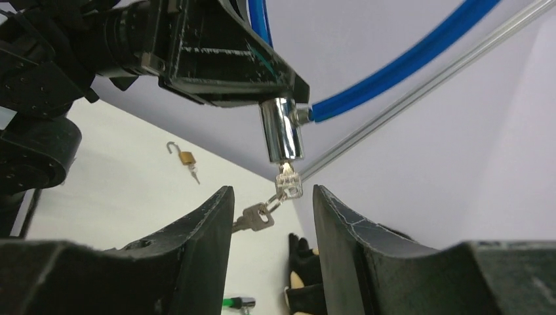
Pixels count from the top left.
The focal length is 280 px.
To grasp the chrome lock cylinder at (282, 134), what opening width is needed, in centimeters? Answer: 2.2cm
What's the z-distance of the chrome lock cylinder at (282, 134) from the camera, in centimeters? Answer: 17.7cm
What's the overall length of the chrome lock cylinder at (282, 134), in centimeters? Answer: 4.1cm
